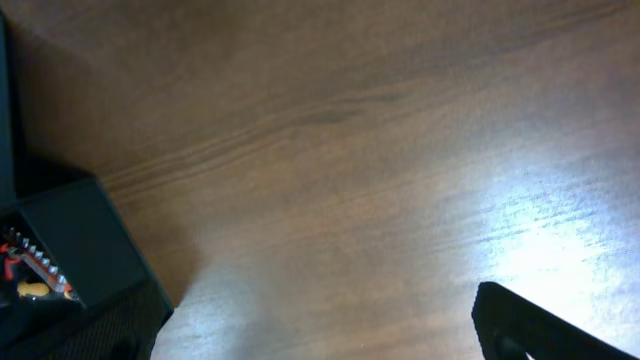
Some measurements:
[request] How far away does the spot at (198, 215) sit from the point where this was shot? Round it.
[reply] 0.34 meters
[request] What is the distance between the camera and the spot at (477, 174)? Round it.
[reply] 0.28 meters
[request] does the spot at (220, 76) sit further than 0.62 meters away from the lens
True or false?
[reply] false
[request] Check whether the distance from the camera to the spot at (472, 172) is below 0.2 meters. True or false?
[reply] false
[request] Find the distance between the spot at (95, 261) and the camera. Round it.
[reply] 0.32 meters
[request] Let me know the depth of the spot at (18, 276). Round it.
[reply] 0.38 meters
